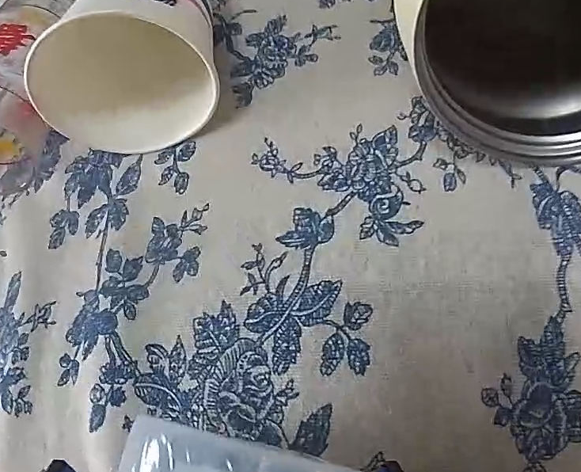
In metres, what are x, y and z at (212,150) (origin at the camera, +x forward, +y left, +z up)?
(0.184, 0.029, 0.033)

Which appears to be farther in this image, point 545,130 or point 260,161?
point 260,161

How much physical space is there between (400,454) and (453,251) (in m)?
0.061

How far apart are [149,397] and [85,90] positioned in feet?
0.382

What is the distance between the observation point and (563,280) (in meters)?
0.128

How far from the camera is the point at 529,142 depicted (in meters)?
0.144

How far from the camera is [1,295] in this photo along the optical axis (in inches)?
7.23

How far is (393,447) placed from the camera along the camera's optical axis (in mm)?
120

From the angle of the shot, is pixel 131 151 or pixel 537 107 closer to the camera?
pixel 537 107

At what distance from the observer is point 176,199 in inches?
6.98

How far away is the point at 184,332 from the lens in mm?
151

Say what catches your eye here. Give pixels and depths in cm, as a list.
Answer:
- blue floral tablecloth (385, 302): 13.9 cm

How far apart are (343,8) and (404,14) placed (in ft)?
0.319

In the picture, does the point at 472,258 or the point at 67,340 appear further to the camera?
the point at 67,340

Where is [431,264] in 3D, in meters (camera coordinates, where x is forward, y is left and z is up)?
(0.141, -0.042, -0.007)

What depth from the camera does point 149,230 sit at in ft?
0.570

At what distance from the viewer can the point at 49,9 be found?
0.695 ft

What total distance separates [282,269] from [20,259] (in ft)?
0.391
